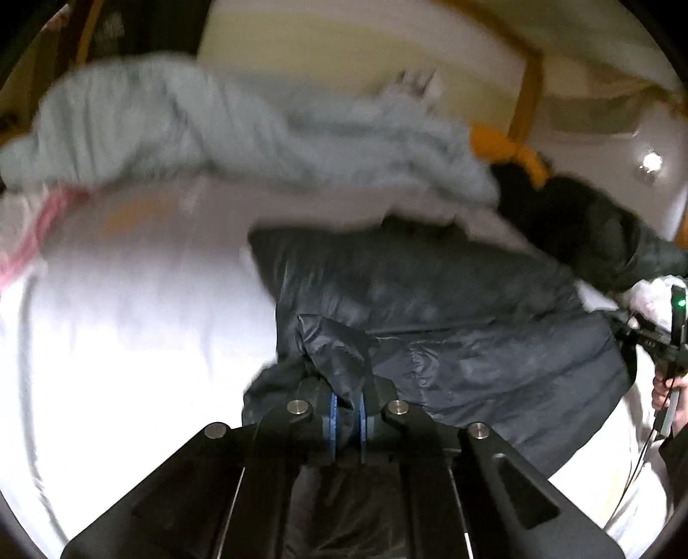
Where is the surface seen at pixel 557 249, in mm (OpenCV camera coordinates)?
(577, -100, 531)

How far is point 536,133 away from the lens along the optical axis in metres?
0.899

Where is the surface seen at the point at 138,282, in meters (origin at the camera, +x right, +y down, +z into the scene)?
(-0.225, -0.005, 0.229)

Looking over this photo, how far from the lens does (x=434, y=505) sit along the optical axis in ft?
0.134

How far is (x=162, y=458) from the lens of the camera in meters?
0.116

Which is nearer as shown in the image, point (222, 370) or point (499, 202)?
point (222, 370)

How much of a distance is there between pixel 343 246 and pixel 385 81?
0.925m

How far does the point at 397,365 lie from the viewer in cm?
18.8

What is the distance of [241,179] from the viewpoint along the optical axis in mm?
520

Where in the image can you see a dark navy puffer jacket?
[452,318]

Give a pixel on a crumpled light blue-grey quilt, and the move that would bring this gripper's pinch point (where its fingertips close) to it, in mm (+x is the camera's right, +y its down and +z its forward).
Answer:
[214,128], offset (-263, -361, 298)

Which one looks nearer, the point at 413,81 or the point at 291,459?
the point at 291,459

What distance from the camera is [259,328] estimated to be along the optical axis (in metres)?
0.232

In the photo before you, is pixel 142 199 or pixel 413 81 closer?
pixel 142 199

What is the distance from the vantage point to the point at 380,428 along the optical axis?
73mm

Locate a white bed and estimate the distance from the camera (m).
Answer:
(128, 326), 0.183 m

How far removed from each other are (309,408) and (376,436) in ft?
0.076

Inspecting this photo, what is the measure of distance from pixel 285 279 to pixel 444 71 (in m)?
1.167

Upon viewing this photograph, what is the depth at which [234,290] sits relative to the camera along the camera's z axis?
26.4 centimetres

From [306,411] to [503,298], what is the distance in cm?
29.0
